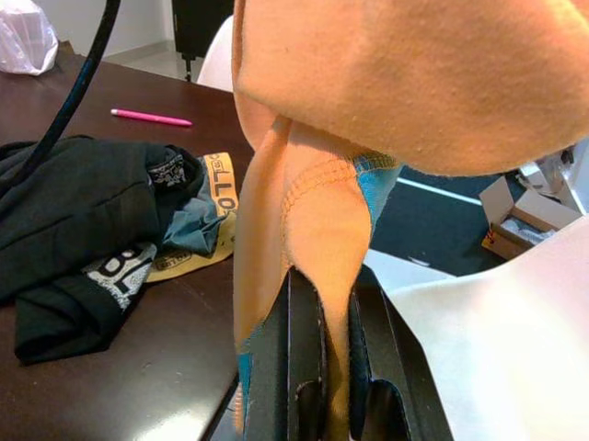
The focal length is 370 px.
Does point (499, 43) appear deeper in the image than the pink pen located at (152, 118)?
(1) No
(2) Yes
1
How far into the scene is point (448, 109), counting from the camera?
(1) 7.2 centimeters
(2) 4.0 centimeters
1
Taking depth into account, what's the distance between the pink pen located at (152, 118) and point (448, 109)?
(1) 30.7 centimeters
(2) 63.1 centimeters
2
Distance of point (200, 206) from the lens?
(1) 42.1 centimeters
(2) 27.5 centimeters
1
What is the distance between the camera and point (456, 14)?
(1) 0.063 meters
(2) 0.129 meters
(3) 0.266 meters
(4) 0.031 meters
1
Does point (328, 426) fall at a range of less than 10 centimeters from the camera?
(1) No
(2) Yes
2
